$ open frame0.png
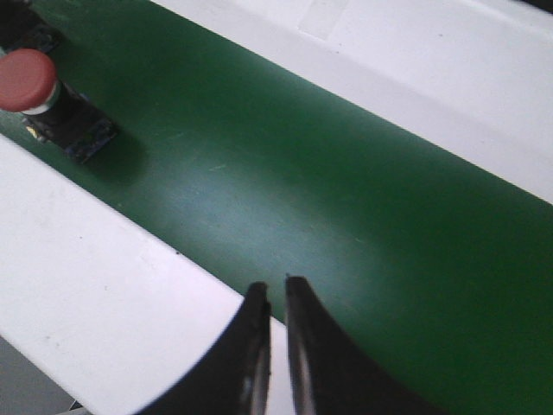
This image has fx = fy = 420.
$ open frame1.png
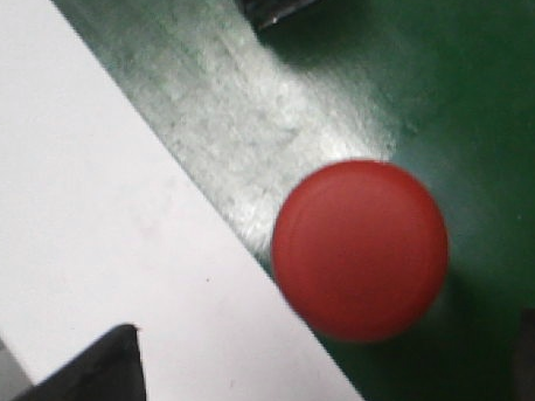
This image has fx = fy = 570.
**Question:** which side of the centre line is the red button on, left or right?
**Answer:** right

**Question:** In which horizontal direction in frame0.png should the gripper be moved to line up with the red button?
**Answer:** left

